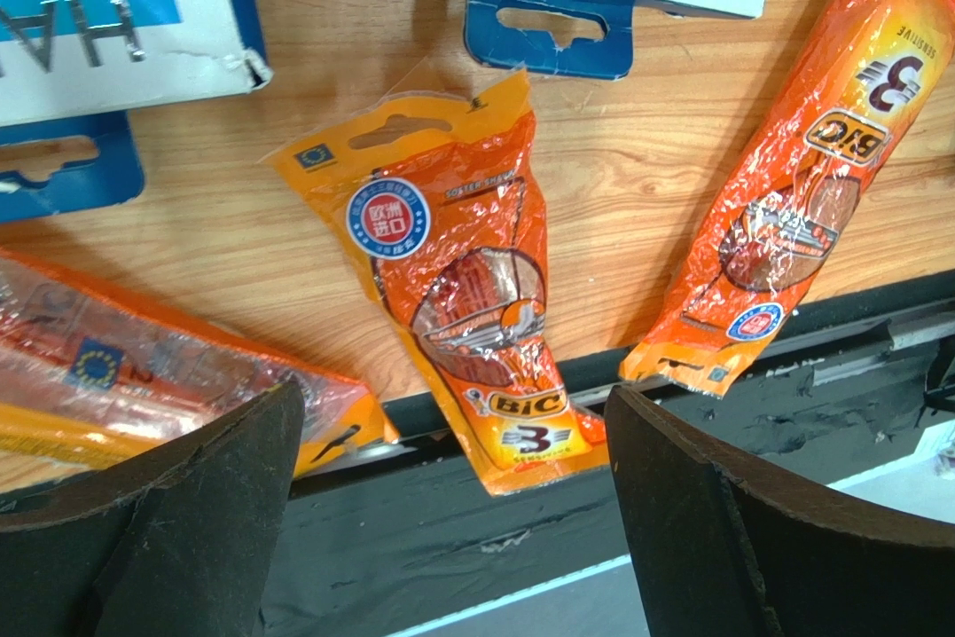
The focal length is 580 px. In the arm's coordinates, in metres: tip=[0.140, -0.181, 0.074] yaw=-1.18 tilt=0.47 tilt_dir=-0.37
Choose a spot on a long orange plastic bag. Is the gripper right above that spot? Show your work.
Long orange plastic bag: at (876, 56)
Spot straight below the gripper: (407, 312)
Offset right in the image: about 0.168 m
Offset up in the image: about 0.072 m
Image right, in the arm's axes = (cos(yaw), sin(yaw)) = (cos(-1.18), sin(-1.18)) = (0.381, -0.925)
Image up, in the arm's axes = (-sin(yaw), cos(yaw)) = (0.925, 0.381)
Move = offset right * image right + offset up * image up = 0.168 * (0.381, -0.925) + 0.072 * (0.925, 0.381) = (0.131, -0.128) m
Goal = tip + move = (0.140, -0.181) + (0.131, -0.128) = (0.271, -0.309) m
Distance to move = sqrt(0.131^2 + (-0.128)^2) = 0.183 m
Lined up (within 0.02 m)? 0.183 >= 0.02, so no
